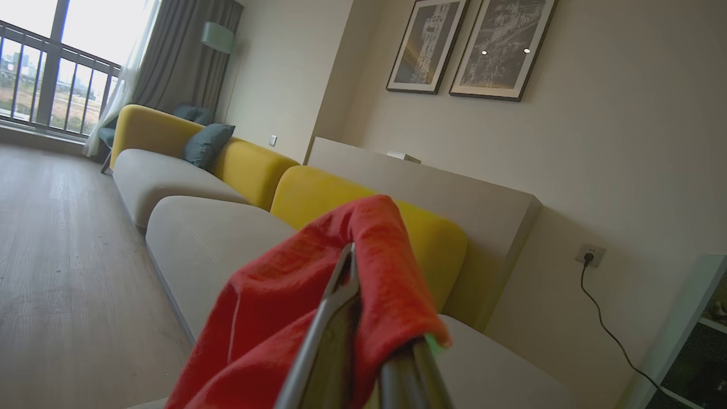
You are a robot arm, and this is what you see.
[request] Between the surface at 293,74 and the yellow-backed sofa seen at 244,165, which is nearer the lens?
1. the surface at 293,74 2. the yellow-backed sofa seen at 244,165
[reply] 2
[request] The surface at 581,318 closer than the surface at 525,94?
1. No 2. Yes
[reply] 2
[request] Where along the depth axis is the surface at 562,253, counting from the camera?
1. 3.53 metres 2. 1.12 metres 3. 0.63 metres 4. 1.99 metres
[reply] 2
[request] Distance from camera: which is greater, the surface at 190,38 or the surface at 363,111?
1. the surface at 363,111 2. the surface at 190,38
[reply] 2
